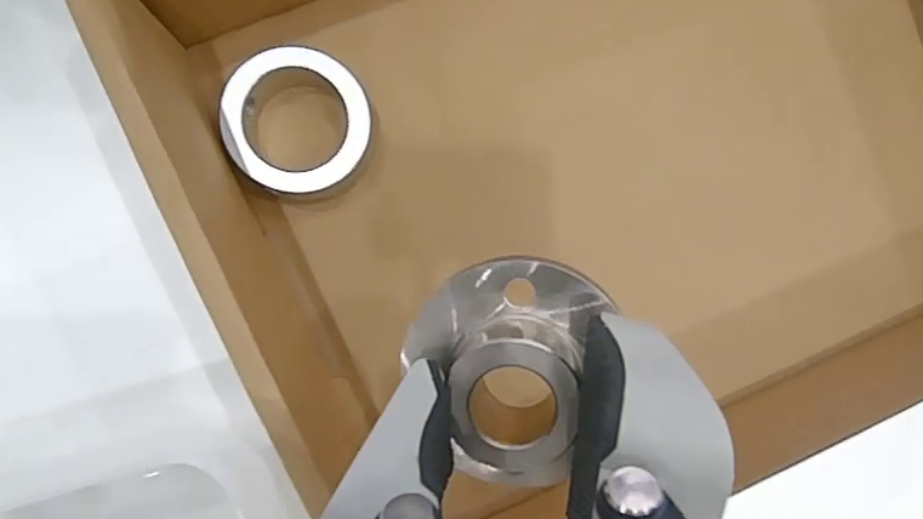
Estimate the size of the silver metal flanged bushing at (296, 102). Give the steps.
True span ≈ 5.2 cm
Opposite edges: (296, 46), (296, 197)
Span in the image = 197 - 46 = 151 px
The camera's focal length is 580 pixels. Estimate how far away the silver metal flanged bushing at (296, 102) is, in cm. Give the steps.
Distance from the camera = focal length * true span / span in the image = 580 * 5.2 / 151 = 20.0 cm
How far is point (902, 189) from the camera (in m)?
0.249
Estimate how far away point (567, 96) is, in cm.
22.9
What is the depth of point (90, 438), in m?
0.214
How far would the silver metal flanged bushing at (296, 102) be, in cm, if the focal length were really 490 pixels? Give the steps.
Distance from the camera = focal length * true span / span in the image = 490 * 5.2 / 151 = 16.9 cm
